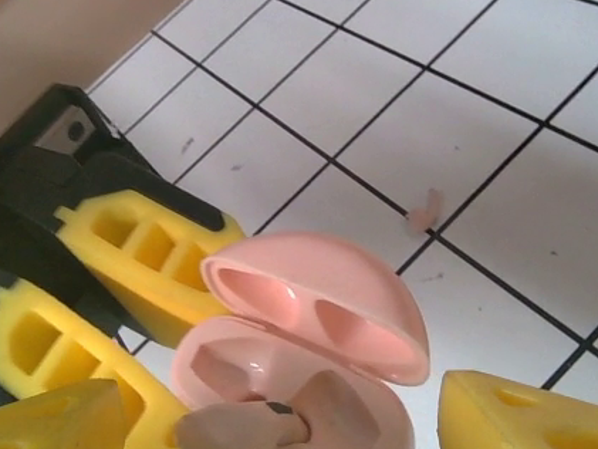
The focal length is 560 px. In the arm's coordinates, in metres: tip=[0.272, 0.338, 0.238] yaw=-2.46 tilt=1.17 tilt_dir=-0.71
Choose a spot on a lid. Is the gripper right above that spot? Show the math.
Lid: pixel (317, 287)
Spot straight below the gripper: (303, 424)
Gap right in the image: about 0.009 m
Gap up in the image: about 0.018 m
Image right, in the arm's axes = (cos(yaw), sin(yaw)) = (cos(-2.46), sin(-2.46)) = (-0.777, -0.630)
Image up, in the arm's axes = (-sin(yaw), cos(yaw)) = (0.630, -0.777)
Move = gap right * image right + gap up * image up = 0.009 * (-0.777, -0.630) + 0.018 * (0.630, -0.777) = (0.004, -0.020) m
New position = tip + move = (0.272, 0.338) + (0.004, -0.020) = (0.276, 0.318) m
Length of the move = sqrt(0.004^2 + (-0.020)^2) = 0.02040 m
Lined up (within 0.02 m)? 0.02040 >= 0.02, so no
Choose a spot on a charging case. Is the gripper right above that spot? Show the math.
Charging case: pixel (324, 327)
Spot straight below the gripper: (303, 424)
Gap right in the image: about 0.007 m
Gap up in the image: about 0.016 m
Image right, in the arm's axes = (cos(yaw), sin(yaw)) = (cos(-2.46), sin(-2.46)) = (-0.777, -0.630)
Image up, in the arm's axes = (-sin(yaw), cos(yaw)) = (0.630, -0.777)
Move = gap right * image right + gap up * image up = 0.007 * (-0.777, -0.630) + 0.016 * (0.630, -0.777) = (0.005, -0.017) m
New position = tip + move = (0.272, 0.338) + (0.005, -0.017) = (0.277, 0.321) m
Length of the move = sqrt(0.005^2 + (-0.017)^2) = 0.018 m
Lined up (within 0.02 m)? 0.018 < 0.02, so yes
